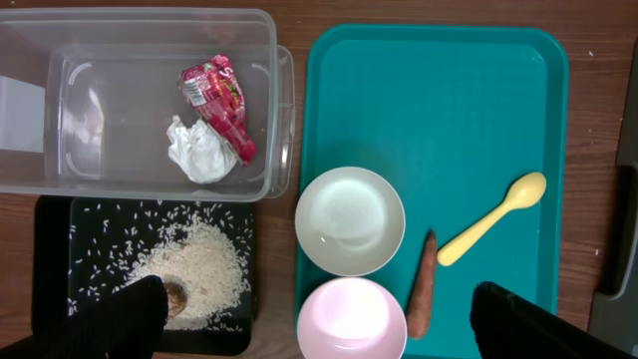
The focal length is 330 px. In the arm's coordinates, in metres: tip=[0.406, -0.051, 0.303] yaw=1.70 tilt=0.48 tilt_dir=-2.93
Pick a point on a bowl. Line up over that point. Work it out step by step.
Bowl: at (351, 214)
Spot straight below the gripper: (329, 214)
Offset right in the picture ≈ 0.026 m
Offset up in the picture ≈ 0.000 m
Picture right, in the arm's axes = (cos(yaw), sin(yaw)) = (cos(1.70), sin(1.70)) = (-0.129, 0.992)
Picture up, in the arm's axes = (-sin(yaw), cos(yaw)) = (-0.992, -0.129)
Move = offset right × picture right + offset up × picture up = 0.026 × (-0.129, 0.992) + 0.000 × (-0.992, -0.129) = (-0.003, 0.026) m
Target = tip + move = (0.406, -0.051) + (-0.003, 0.026) = (0.403, -0.025) m
Length of the move = √((-0.003)² + 0.026²) = 0.026 m
Lined up before the move (within 0.02 m)? 0.026 ≥ 0.02, so no
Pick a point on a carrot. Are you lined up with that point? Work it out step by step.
Carrot: at (420, 309)
Spot straight below the gripper: (329, 214)
Offset right in the picture ≈ 0.106 m
Offset up in the picture ≈ -0.108 m
Picture right, in the arm's axes = (cos(yaw), sin(yaw)) = (cos(1.70), sin(1.70)) = (-0.129, 0.992)
Picture up, in the arm's axes = (-sin(yaw), cos(yaw)) = (-0.992, -0.129)
Move = offset right × picture right + offset up × picture up = 0.106 × (-0.129, 0.992) + (-0.108) × (-0.992, -0.129) = (0.093, 0.119) m
Target = tip + move = (0.406, -0.051) + (0.093, 0.119) = (0.499, 0.068) m
Length of the move = √(0.093² + 0.119²) = 0.151 m
Lined up (within 0.02 m)? 0.151 ≥ 0.02, so no
